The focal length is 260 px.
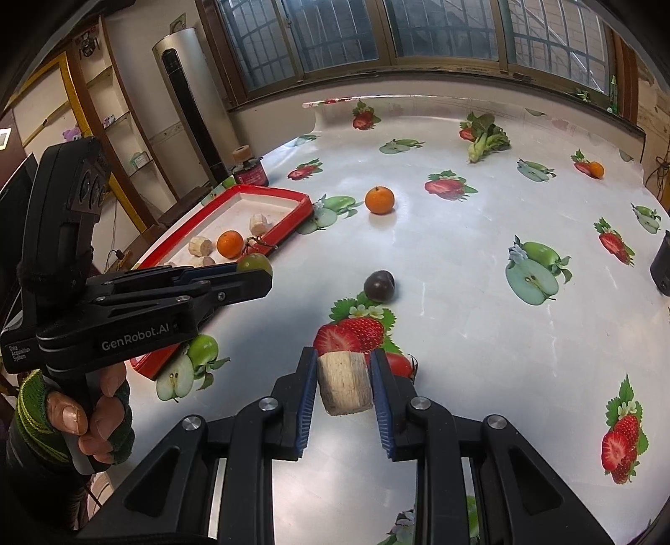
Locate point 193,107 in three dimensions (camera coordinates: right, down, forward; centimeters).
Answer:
(-107.1, -130.7, 128.3)

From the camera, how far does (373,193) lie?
29.2 cm

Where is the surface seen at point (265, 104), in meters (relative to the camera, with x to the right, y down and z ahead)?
(-0.567, -1.372, 1.504)

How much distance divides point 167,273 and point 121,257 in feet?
6.586

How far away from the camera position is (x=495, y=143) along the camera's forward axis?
364mm

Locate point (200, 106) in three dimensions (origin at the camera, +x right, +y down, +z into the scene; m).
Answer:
(-1.033, -1.336, 1.323)

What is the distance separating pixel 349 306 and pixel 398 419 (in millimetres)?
160

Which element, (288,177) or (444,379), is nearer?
(444,379)

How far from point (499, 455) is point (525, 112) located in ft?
1.993

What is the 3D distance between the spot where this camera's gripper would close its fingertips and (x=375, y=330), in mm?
83

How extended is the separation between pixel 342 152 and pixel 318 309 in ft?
1.263

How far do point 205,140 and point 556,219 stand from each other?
2087mm

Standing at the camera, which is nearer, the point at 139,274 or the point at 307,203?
the point at 139,274

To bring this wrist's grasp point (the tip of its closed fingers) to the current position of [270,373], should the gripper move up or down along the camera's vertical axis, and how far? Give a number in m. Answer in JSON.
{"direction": "down", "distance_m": 0.034}

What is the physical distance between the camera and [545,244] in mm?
220

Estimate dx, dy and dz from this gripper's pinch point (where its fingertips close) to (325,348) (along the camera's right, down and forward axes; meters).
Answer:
(-0.015, 0.013, 0.078)

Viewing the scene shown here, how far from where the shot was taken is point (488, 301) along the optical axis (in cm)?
19.9

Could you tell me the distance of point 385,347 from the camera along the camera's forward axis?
19.6 centimetres

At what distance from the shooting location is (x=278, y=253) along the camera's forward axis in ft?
0.991

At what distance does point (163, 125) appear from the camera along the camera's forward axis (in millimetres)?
1446

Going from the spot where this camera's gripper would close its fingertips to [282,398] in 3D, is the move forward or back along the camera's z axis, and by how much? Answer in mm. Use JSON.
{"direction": "back", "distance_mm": 49}

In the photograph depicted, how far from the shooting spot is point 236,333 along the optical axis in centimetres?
23.6

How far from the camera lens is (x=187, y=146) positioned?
169.3 cm

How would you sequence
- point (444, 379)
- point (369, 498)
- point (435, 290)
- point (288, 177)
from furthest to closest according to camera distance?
1. point (288, 177)
2. point (435, 290)
3. point (444, 379)
4. point (369, 498)

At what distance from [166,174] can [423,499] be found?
238.0cm

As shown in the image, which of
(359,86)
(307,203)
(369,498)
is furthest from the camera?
(359,86)

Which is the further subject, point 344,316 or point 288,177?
point 288,177
